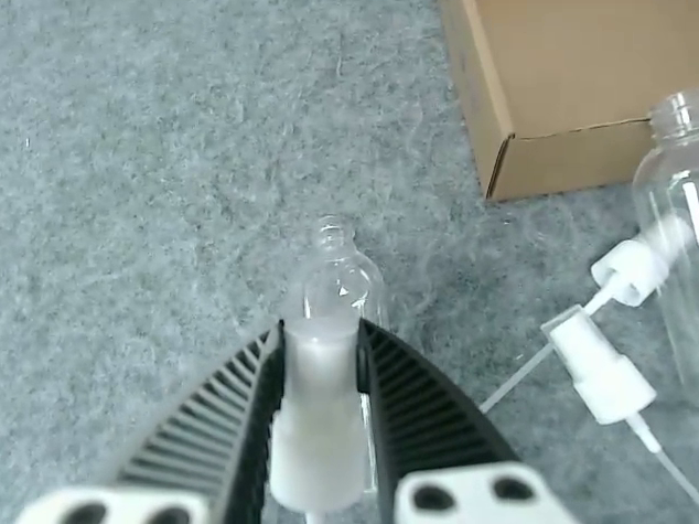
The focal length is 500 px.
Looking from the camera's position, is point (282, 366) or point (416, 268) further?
point (416, 268)

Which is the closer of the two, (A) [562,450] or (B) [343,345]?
(B) [343,345]

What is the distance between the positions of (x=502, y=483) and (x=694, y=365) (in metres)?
0.15

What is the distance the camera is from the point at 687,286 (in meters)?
0.19

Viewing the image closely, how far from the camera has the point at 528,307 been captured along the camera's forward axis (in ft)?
0.68

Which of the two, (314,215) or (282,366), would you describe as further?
(314,215)

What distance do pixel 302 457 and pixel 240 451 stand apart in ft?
0.17

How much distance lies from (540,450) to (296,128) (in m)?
0.19

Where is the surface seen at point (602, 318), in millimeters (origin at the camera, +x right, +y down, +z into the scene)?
(101, 22, 199)

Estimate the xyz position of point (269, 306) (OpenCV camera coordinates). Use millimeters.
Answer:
(-36, 20, 222)

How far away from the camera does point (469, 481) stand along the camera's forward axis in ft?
0.26

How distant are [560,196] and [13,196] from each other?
28.0 centimetres

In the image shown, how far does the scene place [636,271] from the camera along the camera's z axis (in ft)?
0.63

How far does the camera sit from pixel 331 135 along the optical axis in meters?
0.26

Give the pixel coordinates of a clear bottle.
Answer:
(334, 274)

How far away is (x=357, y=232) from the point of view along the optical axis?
231mm

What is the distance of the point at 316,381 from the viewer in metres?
0.13

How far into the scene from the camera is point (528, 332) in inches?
7.99
